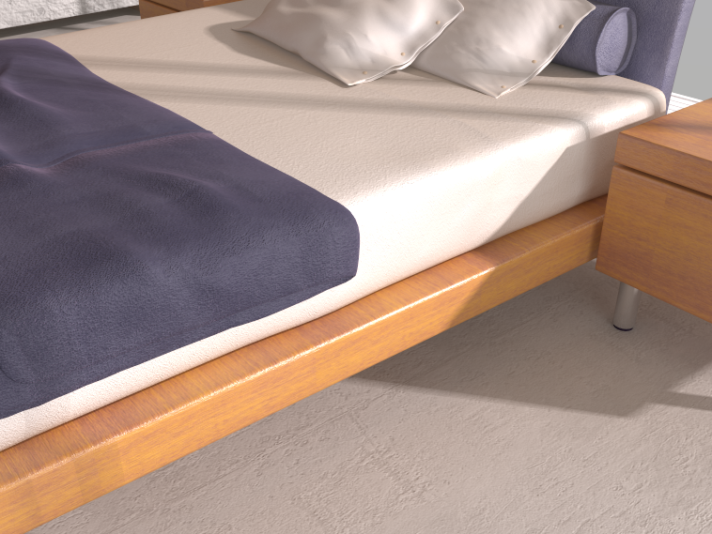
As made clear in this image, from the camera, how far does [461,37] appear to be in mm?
2475

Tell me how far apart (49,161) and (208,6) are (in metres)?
1.82

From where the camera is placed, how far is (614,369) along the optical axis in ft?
7.17

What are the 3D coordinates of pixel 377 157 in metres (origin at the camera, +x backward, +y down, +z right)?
(-1.95, -0.25, 0.05)

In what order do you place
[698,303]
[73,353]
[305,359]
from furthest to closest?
[698,303] > [305,359] > [73,353]

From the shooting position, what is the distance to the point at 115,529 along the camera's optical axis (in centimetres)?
169

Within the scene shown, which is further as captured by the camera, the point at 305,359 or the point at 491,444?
the point at 491,444

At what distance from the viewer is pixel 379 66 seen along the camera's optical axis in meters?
2.48

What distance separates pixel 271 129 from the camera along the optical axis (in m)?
2.11

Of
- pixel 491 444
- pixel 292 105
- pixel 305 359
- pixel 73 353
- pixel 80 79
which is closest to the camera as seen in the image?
pixel 73 353

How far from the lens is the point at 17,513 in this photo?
1414mm

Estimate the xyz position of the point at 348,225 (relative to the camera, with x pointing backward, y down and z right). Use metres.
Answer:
(-1.71, -0.08, -0.02)

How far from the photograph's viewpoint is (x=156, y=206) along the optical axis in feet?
5.37

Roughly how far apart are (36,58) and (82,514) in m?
1.54

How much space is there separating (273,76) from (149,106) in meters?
0.43

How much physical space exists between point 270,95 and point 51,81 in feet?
2.14

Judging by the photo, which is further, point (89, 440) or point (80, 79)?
point (80, 79)

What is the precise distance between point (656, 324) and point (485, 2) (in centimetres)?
106

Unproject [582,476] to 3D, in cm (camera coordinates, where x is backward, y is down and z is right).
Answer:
(-184, 46, 50)

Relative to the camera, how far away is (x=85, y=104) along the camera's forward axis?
2225 mm

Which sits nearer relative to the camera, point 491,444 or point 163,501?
point 163,501

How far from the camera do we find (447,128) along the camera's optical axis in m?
2.11

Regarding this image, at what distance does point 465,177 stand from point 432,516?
29.8 inches
